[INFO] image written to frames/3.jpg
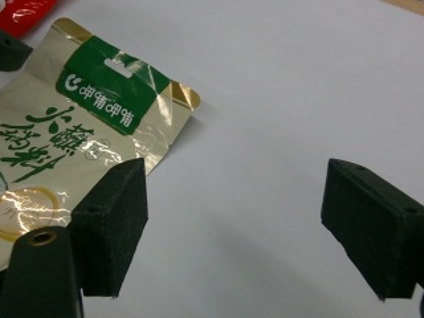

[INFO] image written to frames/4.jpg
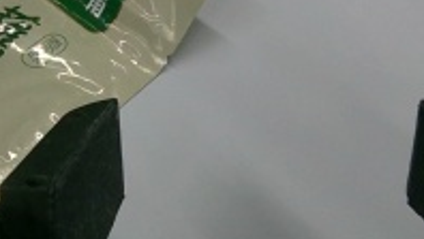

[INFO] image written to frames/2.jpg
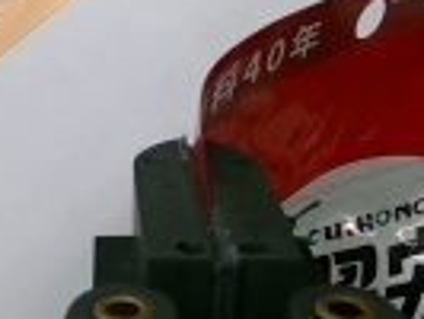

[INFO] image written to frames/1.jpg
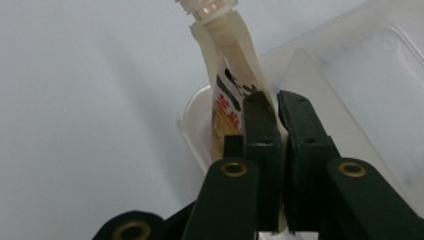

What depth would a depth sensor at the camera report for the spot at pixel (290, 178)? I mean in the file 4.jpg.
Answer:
About 0.152 metres
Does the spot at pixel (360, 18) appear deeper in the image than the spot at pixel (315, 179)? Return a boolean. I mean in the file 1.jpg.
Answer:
True
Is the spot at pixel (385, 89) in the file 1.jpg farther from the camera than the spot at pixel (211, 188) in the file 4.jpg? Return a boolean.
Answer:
True
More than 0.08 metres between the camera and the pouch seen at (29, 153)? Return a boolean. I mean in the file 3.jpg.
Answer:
True
